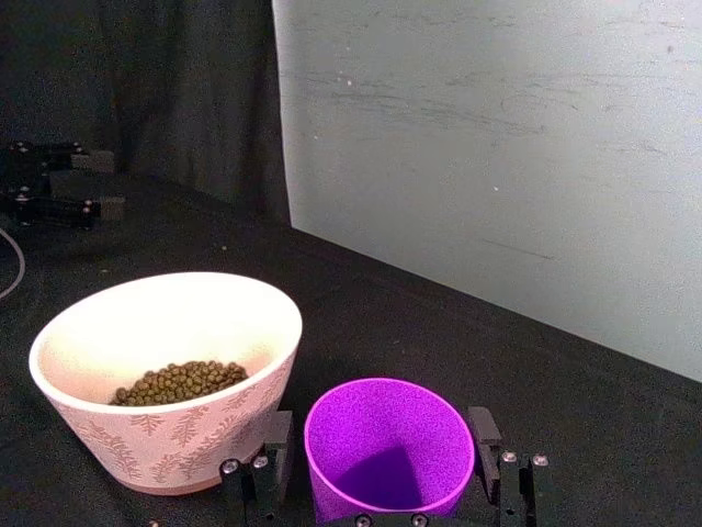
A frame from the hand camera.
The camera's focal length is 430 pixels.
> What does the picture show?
A gripper is at a purple cup beside a pale patterned bowl holding small greenish-brown pellets, on a black cloth surface.
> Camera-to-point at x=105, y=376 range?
253 millimeters.
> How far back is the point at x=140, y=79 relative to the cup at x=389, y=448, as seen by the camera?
626 millimeters.
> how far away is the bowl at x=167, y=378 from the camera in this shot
276 millimeters.
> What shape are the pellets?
They are small and roundish.
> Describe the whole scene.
A pale bowl with a leafy pattern and a purple cup sit on a black cloth, with dark gripper fingers on either side of the cup. The bowl holds a pile of small greenish-brown pellets. Behind them are a scuffed grey panel, a dark curtain and part of another black mechanical device at the left.
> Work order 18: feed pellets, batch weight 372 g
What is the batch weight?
372 g
